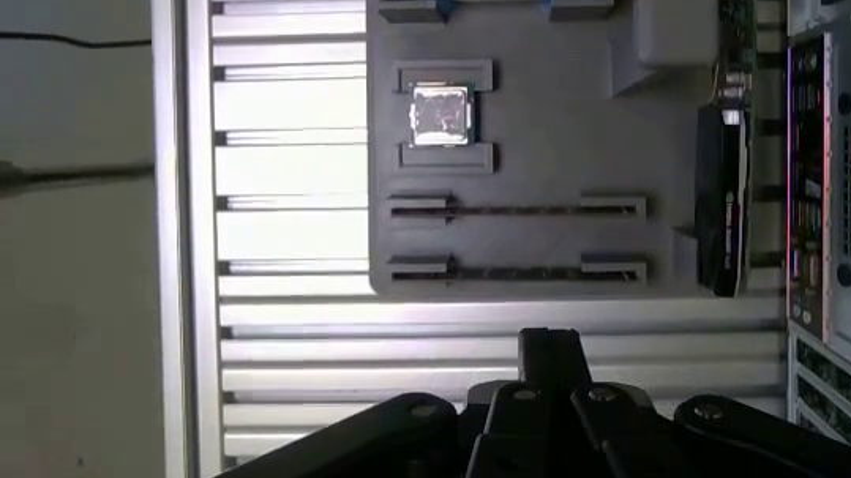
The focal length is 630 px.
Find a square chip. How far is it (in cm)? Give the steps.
Position in the image: (439, 106)
Edges: (409, 115), (472, 115)
Size in pixels = 472 - 409 = 63 px
Real size ≈ 3.6 cm
Depth = focal length · real size / size in pixels = 630 · 3.6 / 63 = 36.0 cm
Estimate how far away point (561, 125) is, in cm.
36.2
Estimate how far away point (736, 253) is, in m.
0.29
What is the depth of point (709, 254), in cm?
30.8
